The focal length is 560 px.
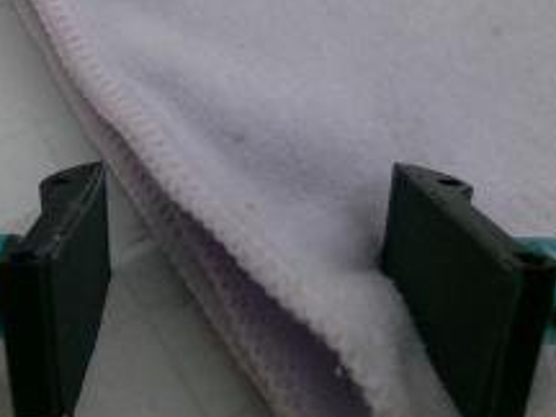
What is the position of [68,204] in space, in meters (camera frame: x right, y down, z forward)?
(-0.029, 0.000, 0.074)

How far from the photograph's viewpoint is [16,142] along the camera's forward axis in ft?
0.37

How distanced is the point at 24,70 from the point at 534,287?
0.11 meters

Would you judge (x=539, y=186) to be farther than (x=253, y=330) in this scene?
Yes

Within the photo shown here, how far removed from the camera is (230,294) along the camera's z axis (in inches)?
3.37

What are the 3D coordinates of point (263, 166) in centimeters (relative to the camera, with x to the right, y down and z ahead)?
(-0.3, -0.8, 10.1)

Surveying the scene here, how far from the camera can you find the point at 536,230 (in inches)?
4.33

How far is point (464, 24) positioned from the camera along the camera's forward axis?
14.1 centimetres

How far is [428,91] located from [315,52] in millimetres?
26

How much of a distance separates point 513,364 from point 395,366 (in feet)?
0.06

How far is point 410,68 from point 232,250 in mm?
69

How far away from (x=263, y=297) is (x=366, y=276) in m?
0.02

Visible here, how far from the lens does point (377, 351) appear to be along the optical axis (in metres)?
0.09

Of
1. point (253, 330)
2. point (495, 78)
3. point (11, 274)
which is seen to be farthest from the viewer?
point (495, 78)

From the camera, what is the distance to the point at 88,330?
0.08 metres

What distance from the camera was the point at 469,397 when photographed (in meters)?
0.08

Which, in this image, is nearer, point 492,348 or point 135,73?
point 492,348

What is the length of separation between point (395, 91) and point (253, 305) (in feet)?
0.20

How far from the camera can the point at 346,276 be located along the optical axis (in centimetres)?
9.6

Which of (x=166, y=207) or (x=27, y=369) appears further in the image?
(x=166, y=207)

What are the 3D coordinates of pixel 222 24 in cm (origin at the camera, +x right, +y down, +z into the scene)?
(-1.2, -3.9, 11.8)

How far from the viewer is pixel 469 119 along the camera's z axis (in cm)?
12.4

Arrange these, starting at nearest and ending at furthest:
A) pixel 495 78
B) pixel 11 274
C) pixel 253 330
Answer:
pixel 11 274
pixel 253 330
pixel 495 78
